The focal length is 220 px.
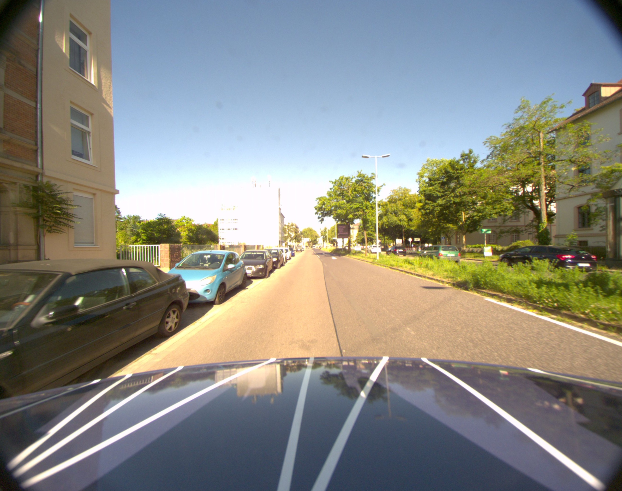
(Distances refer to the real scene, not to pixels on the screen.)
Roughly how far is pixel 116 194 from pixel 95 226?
6.30 ft

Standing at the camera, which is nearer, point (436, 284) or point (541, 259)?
point (436, 284)

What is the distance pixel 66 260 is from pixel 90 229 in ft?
5.67

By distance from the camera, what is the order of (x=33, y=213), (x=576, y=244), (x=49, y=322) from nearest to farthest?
(x=49, y=322) < (x=33, y=213) < (x=576, y=244)

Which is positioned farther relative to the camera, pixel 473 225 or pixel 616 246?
pixel 473 225

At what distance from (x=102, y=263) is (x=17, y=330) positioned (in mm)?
11126

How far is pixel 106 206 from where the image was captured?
34.7ft

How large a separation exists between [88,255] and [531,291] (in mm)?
15670

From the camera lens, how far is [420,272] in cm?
1039

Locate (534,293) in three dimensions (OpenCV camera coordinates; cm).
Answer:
(497, 102, 489)

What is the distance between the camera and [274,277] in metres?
12.2

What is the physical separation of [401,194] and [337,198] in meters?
27.0

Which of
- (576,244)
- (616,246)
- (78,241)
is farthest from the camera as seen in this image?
(576,244)

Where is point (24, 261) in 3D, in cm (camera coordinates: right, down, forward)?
(-1010, 48, 765)

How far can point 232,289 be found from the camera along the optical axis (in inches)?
281

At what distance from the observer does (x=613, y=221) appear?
12203 mm

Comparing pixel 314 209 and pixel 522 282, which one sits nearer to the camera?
pixel 522 282

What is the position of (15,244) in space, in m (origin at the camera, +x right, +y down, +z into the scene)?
(-10.14, -0.10, 7.47)

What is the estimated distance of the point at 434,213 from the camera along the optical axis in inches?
1211

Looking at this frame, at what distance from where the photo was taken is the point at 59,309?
94.4 inches

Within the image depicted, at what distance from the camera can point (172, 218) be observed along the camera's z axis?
107ft

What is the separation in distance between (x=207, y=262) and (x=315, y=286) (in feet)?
14.1

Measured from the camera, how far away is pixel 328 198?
109ft
